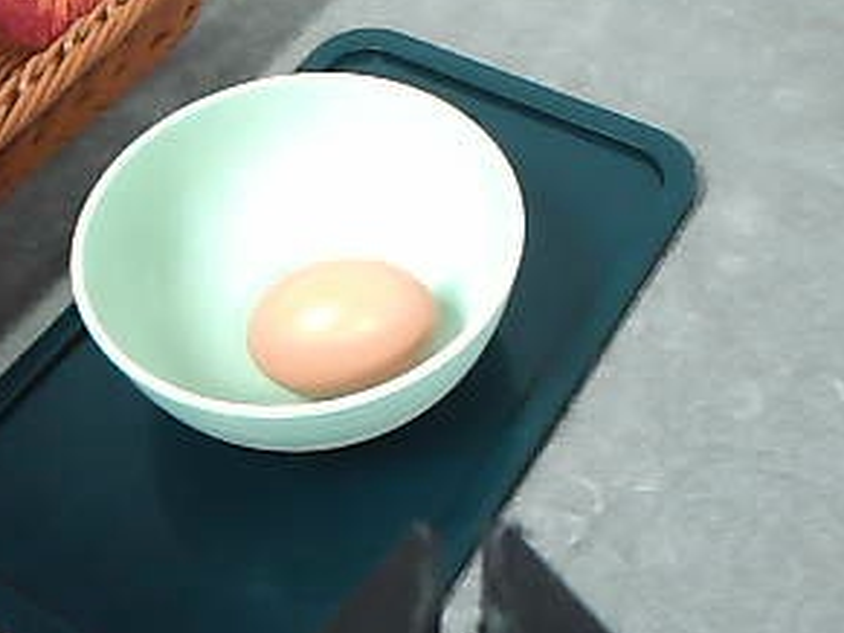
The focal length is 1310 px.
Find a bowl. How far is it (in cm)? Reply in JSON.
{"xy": [274, 175], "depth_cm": 44.0}
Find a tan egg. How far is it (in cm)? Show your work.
Position in the image: (337, 326)
Edge pixels: (249, 349), (435, 302)
Size in the image = sqrt((435 - 249)**2 + (349 - 302)**2) = 192 px
Real size ~ 6.0 cm
Depth = focal length * real size / size in the image = 1310 * 6.0 / 192 = 40.9 cm
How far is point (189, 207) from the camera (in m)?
0.43
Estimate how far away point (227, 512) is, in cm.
39.8
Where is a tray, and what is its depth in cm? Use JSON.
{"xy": [158, 558], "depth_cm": 38.9}
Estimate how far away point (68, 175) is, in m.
0.49
